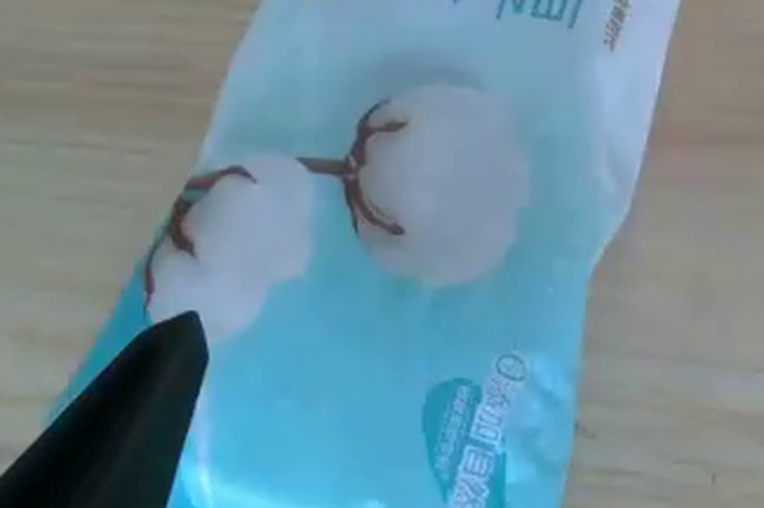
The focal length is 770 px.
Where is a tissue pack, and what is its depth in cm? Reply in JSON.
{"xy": [382, 297], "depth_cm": 19.5}
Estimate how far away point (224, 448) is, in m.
0.183
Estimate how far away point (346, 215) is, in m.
0.199
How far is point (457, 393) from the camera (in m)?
0.188
